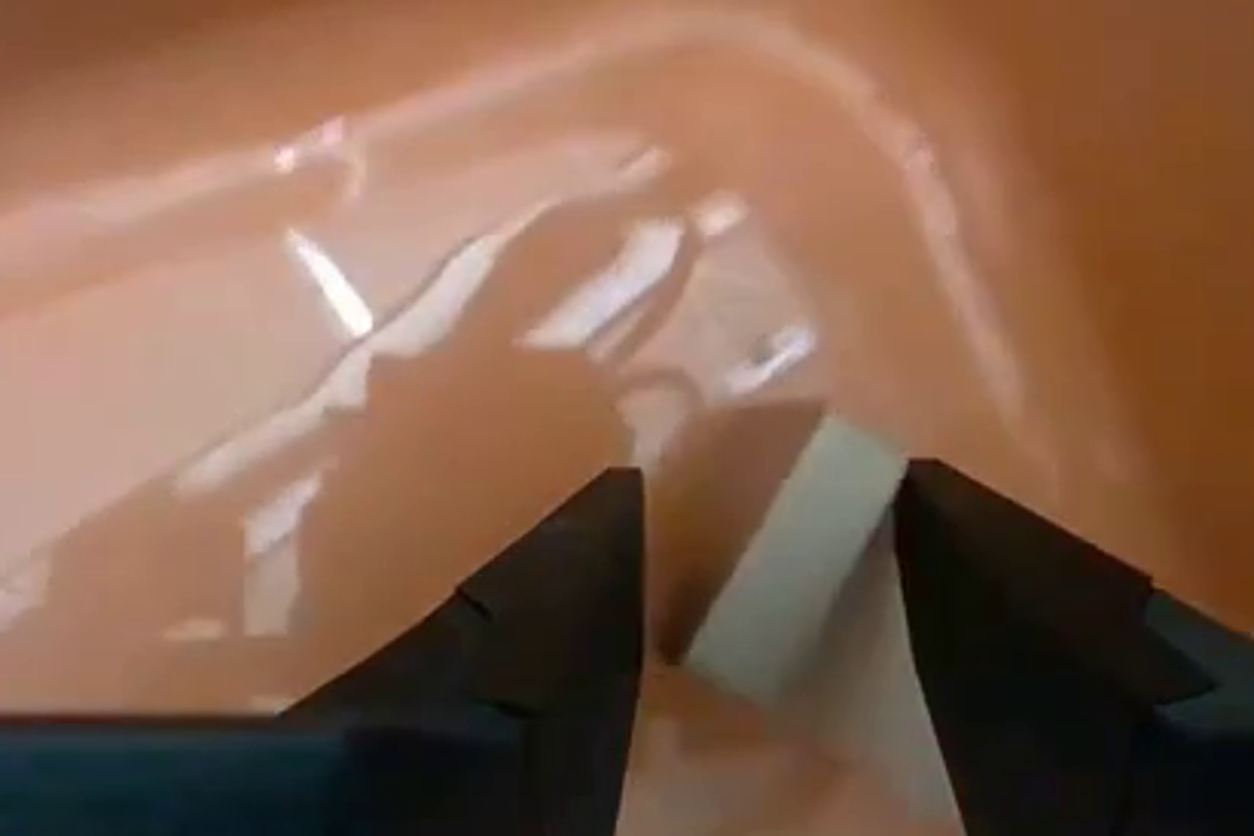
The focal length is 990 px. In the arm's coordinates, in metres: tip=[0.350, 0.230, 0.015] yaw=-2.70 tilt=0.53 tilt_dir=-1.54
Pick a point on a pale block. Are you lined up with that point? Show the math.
Pale block: pixel (782, 559)
Going straight down, the gripper lands at: (764, 526)
Error right in the picture ~ 0.002 m
Error up in the picture ~ -0.003 m
Picture right, in the arm's axes = (cos(yaw), sin(yaw)) = (cos(-2.70), sin(-2.70)) = (-0.904, -0.427)
Picture up, in the arm's axes = (-sin(yaw), cos(yaw)) = (0.427, -0.904)
Move = error right * picture right + error up * picture up = 0.002 * (-0.904, -0.427) + (-0.003) * (0.427, -0.904) = (-0.003, 0.002) m
New position = tip + move = (0.350, 0.230) + (-0.003, 0.002) = (0.347, 0.232) m
Distance to move = sqrt((-0.003)**2 + 0.002**2) = 0.004 m
Lined up (within 0.02 m)? 0.004 < 0.02, so yes
